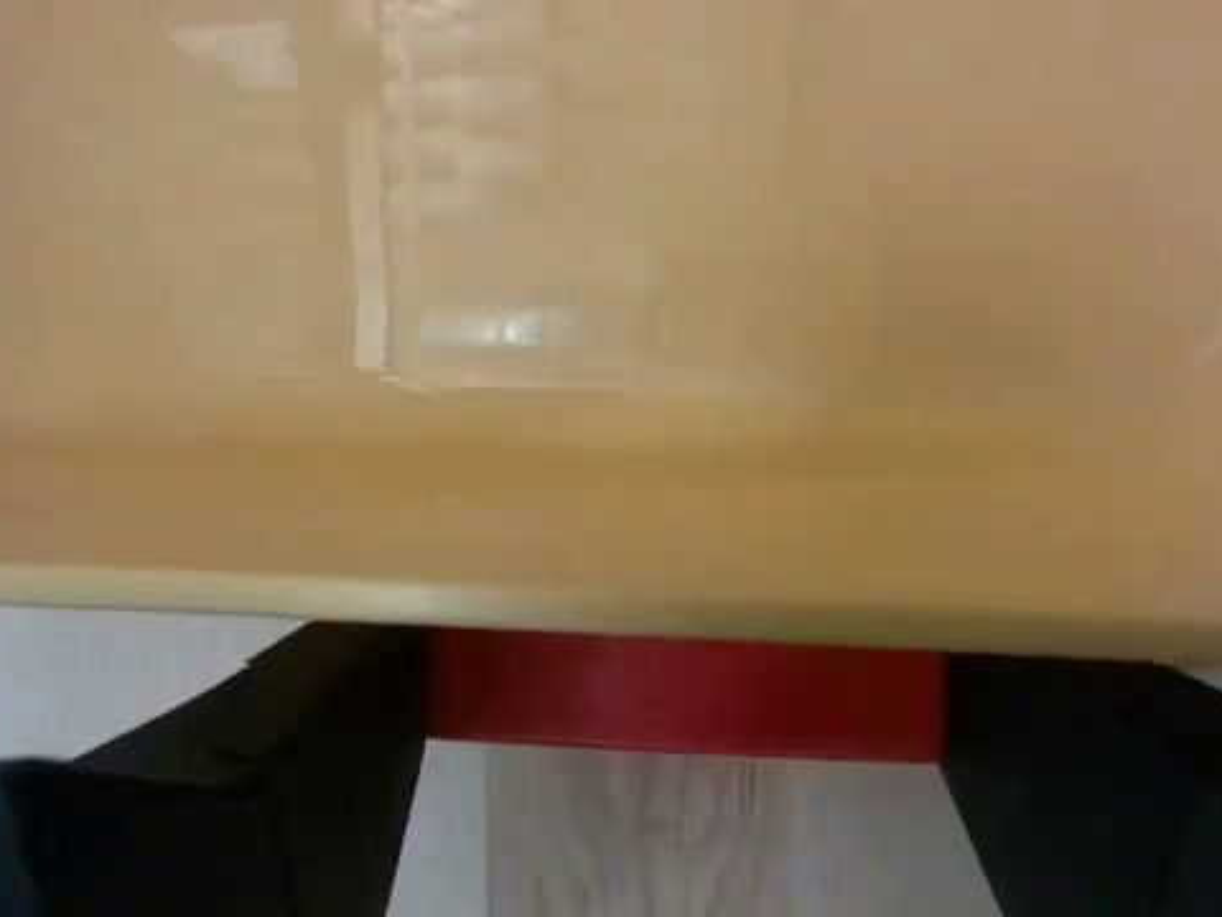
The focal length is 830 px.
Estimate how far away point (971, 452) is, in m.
0.109
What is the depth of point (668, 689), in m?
0.094
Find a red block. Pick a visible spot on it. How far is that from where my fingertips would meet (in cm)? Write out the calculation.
Where the fingertips would meet: at (666, 609), depth ≈ 11.0 cm
Red block: at (528, 689), depth ≈ 9.6 cm
Forward = object depth - fingertip depth = 9.6 - 11.0 = -1.4 cm
Right of the fingertips ≈ -1.7 cm
Down from the fingertips ≈ 0.7 cm
Straight-line distance = √(forward² + right² + down²) = √((-1.4)² + (-1.7)² + 0.7²) = 2.3 cm
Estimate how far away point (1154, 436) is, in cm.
10.6
